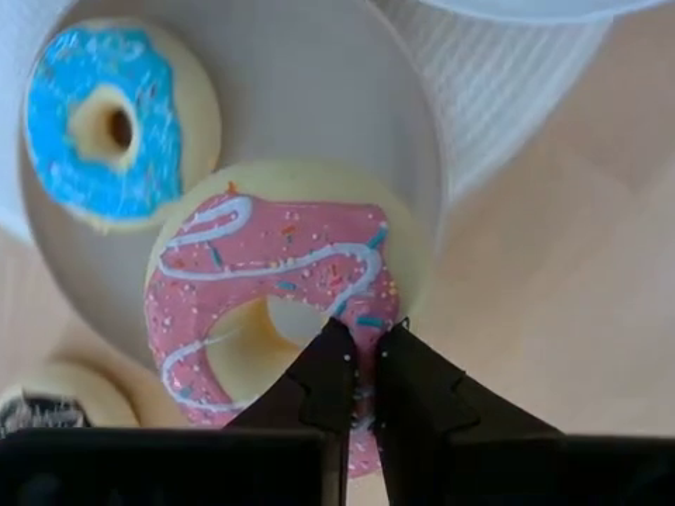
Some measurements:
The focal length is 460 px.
**Estimate depth: the chocolate donut located at (56,412). Measure in meters. Leave out the unit.**
0.219

**Can you measure the blue donut located at (111,124) to the grey plate located at (312,99), in meters? Leave out the unit.**
0.084

**How far off is the grey plate located at (312,99) from whoever took this picture, in meters? Leave out the unit.**
0.185

**Find the distance between the blue donut located at (111,124) and the camera. Measure in meters. Leave out the unit.**
0.181

